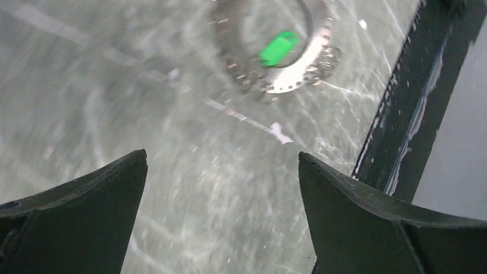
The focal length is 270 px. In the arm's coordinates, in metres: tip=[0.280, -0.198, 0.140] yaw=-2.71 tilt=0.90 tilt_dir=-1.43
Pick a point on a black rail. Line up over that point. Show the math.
Black rail: pixel (409, 97)
Going straight down, the gripper lands at: (182, 137)
Error right in the picture ~ 0.312 m
Error up in the picture ~ 0.048 m
Picture right, in the arm's axes = (cos(yaw), sin(yaw)) = (cos(-2.71), sin(-2.71)) = (-0.908, -0.418)
Picture up, in the arm's axes = (-sin(yaw), cos(yaw)) = (0.418, -0.908)
Move = error right * picture right + error up * picture up = 0.312 * (-0.908, -0.418) + 0.048 * (0.418, -0.908) = (-0.263, -0.174) m
Goal = tip + move = (0.280, -0.198) + (-0.263, -0.174) = (0.017, -0.372) m
Length of the move = sqrt((-0.263)**2 + (-0.174)**2) = 0.315 m
Lined up already (within 0.02 m)? 0.315 >= 0.02, so no
